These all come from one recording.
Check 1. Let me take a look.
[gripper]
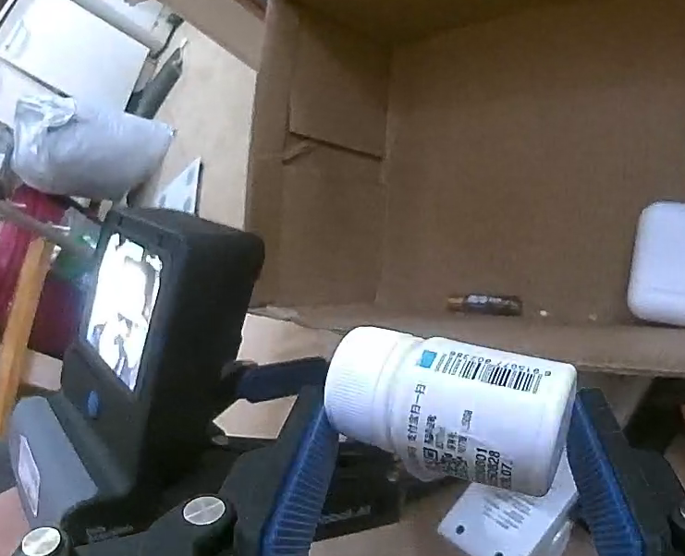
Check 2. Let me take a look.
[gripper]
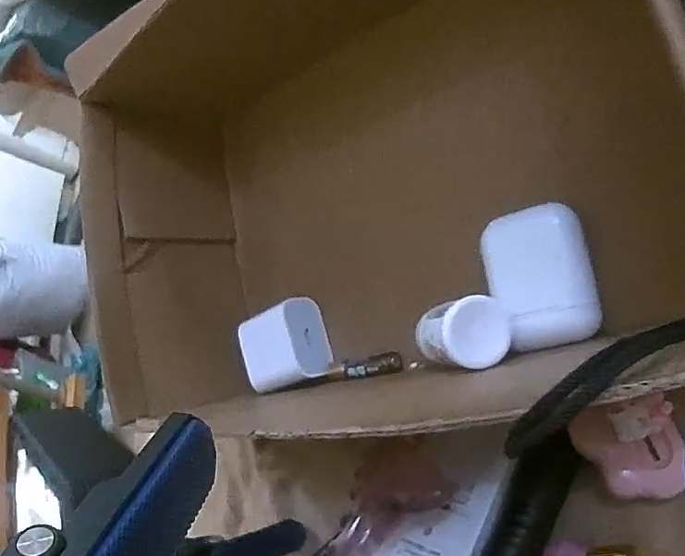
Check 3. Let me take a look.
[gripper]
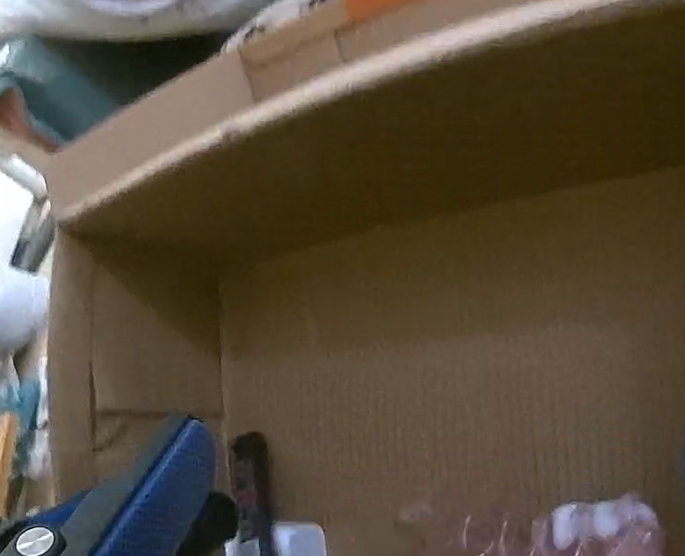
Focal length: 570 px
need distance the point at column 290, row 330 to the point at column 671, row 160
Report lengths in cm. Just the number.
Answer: 18.7
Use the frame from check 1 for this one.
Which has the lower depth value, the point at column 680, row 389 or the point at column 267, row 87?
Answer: point at column 680, row 389
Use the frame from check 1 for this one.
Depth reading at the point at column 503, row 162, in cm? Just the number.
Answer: 30.0
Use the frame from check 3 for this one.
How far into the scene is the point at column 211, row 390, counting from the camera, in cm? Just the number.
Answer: 29.4
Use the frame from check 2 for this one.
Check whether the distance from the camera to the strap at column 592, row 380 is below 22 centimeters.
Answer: yes
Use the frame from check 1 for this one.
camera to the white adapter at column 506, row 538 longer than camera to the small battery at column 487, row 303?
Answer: no
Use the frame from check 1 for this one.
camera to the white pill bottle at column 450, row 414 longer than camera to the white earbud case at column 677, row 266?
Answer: no
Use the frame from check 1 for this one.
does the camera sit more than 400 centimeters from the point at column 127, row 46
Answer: no
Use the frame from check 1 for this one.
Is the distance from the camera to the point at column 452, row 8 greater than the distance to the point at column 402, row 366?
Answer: yes
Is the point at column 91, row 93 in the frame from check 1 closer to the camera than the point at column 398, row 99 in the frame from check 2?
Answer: no
